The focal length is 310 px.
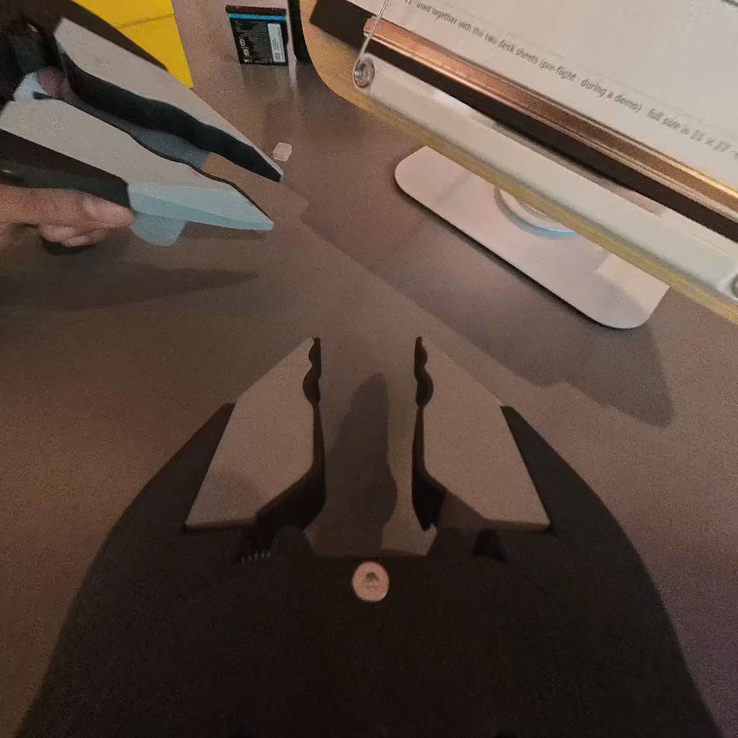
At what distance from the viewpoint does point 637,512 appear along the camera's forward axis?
6.46 inches

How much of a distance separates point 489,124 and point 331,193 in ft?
0.459

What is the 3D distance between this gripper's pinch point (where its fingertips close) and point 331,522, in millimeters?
92

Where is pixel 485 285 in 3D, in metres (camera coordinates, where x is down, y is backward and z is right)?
(-0.060, -0.224, 0.084)

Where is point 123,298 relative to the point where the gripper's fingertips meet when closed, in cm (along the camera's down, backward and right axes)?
(-3.2, -4.7, -15.8)

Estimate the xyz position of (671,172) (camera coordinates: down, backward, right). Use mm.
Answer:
(-79, -124, 122)

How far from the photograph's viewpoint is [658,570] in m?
0.153

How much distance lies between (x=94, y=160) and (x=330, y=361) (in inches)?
5.35

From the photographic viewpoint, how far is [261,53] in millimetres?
321

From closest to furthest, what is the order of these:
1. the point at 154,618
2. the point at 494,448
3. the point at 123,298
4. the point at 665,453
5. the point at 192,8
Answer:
the point at 154,618 → the point at 494,448 → the point at 665,453 → the point at 123,298 → the point at 192,8

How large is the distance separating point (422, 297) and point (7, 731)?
27.3cm

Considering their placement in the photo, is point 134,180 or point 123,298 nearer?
point 134,180

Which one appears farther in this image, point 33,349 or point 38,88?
point 33,349

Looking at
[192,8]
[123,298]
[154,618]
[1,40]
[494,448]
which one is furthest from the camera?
[192,8]

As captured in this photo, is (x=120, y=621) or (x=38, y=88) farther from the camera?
(x=38, y=88)

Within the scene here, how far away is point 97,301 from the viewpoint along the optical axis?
0.197 m

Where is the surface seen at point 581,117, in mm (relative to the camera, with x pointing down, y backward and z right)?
(-107, -132, 91)

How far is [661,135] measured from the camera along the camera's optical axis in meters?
0.123

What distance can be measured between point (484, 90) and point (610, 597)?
190 millimetres

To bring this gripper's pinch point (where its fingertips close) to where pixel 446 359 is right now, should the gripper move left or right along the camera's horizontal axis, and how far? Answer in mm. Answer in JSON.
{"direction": "right", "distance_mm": 29}

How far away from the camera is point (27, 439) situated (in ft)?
0.525

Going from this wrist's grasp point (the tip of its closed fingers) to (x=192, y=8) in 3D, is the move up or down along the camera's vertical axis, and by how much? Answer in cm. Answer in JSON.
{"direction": "up", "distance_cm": 41.9}

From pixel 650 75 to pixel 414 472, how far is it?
17.4 cm

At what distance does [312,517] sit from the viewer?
0.251ft

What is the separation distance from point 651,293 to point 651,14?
16.8 cm

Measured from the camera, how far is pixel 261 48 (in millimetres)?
318

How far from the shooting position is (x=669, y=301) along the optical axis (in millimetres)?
228
